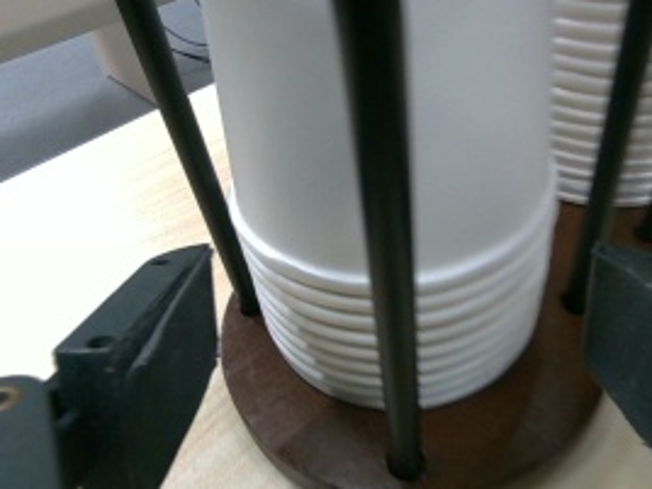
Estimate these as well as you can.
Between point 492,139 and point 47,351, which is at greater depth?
point 47,351

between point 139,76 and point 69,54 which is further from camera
point 69,54

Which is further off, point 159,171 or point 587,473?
point 159,171

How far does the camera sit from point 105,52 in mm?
1746

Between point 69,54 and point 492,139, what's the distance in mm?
2348

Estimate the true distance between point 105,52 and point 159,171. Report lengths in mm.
1738

